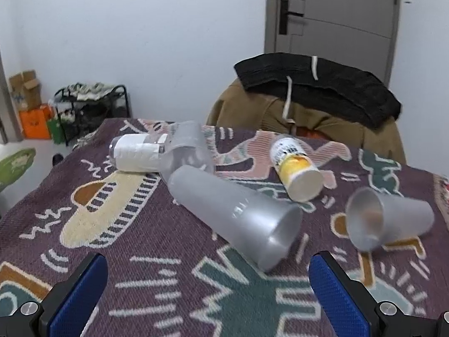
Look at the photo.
Edge to edge, the yellow-capped bottle spans 6.0 centimeters.
When the yellow-capped bottle and the tall frosted cup at (237, 219) are compared by distance to the camera, the closer is the tall frosted cup.
The direct distance between the yellow-capped bottle at (296, 166) and the shorter frosted cup at (388, 219) works out to 16.4 centimeters.
